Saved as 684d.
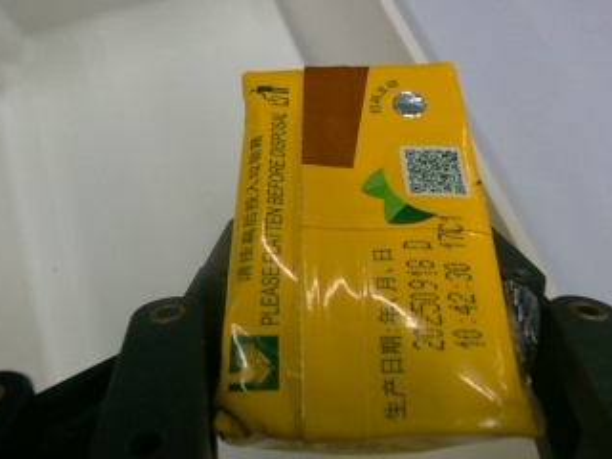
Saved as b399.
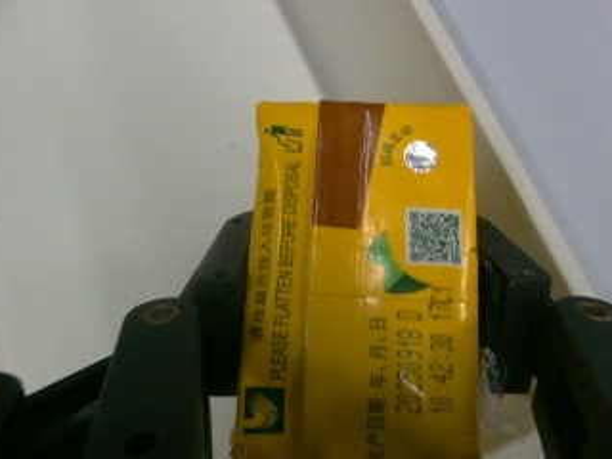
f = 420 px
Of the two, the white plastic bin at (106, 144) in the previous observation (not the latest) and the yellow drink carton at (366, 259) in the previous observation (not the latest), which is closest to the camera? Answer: the yellow drink carton
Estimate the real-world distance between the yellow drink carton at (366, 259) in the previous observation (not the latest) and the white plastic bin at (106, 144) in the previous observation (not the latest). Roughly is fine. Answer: 205 mm
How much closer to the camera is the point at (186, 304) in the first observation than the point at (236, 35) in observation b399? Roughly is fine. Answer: 127 mm
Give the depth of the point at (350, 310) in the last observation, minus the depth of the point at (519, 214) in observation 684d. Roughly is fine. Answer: -144 mm
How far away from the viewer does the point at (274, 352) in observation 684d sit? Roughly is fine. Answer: 68 mm
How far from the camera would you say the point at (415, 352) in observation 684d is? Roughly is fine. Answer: 65 mm
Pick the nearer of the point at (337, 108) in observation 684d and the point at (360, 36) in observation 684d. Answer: the point at (337, 108) in observation 684d
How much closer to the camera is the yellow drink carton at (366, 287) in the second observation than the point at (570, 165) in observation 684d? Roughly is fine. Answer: 150 mm
